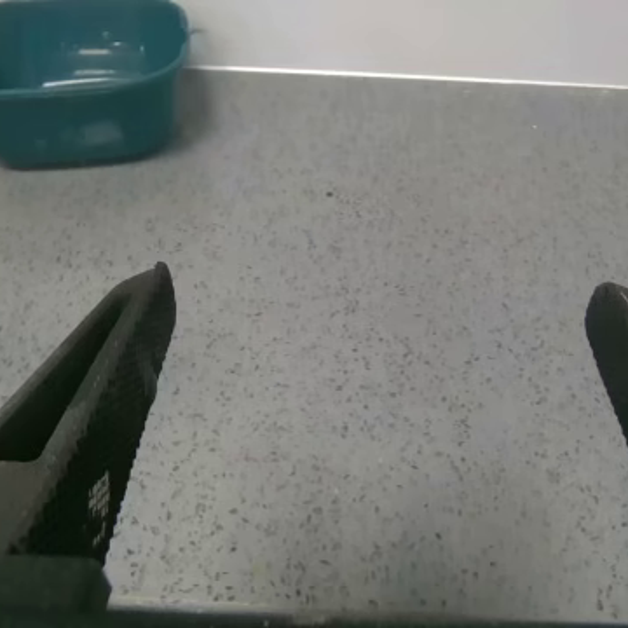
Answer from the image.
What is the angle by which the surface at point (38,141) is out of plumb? roughly 20 deg
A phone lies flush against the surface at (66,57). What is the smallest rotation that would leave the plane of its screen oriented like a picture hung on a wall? roughly 24 deg
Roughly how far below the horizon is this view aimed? roughly 45 deg
